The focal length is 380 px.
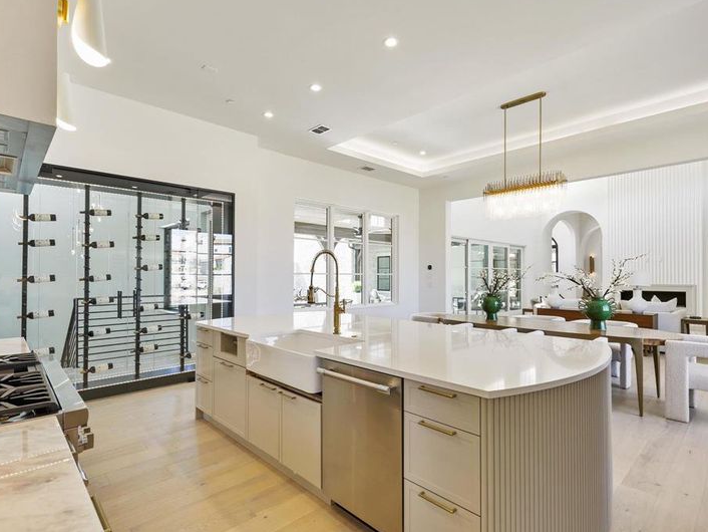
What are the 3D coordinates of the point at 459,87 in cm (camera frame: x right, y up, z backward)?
(103, 173, -374)

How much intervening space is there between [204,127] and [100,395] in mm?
3164

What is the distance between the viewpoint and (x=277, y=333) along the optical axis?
2.71m

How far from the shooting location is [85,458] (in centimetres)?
258

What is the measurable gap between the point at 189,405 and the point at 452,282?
20.2ft

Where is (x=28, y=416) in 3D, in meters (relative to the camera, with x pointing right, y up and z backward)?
(-0.86, -0.40, -1.01)

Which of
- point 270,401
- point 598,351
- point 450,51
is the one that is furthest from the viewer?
point 450,51

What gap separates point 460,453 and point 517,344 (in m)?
0.96

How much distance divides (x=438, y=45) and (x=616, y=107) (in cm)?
289

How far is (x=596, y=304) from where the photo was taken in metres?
3.80

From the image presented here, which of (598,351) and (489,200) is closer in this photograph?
(598,351)

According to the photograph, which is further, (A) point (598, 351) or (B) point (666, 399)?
(B) point (666, 399)

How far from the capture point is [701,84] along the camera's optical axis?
4.02 m

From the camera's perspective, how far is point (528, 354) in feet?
6.07

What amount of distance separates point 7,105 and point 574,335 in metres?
4.30

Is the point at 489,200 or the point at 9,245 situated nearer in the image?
the point at 9,245

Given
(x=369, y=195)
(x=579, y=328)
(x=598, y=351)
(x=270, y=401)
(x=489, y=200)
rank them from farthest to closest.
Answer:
1. (x=369, y=195)
2. (x=489, y=200)
3. (x=579, y=328)
4. (x=270, y=401)
5. (x=598, y=351)

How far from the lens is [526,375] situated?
1454 millimetres

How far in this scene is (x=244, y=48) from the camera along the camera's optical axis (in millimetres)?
3147

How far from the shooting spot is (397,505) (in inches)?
62.4

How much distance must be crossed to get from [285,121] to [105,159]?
1.93 m

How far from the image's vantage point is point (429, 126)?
5.30 metres

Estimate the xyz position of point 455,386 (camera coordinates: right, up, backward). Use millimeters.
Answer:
(367, -436, -1361)
